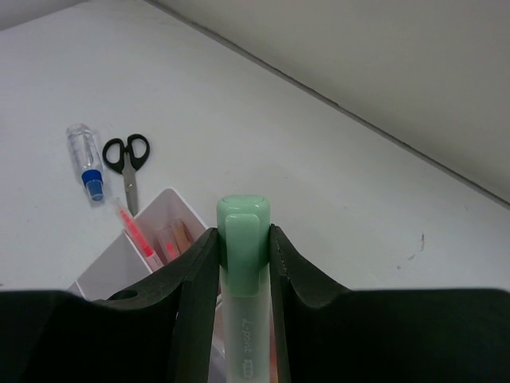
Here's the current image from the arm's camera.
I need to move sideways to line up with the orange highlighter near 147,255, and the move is 8.1 centimetres to the left.
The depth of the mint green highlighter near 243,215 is 13.4 centimetres.
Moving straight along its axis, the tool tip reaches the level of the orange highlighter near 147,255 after 4.1 centimetres.
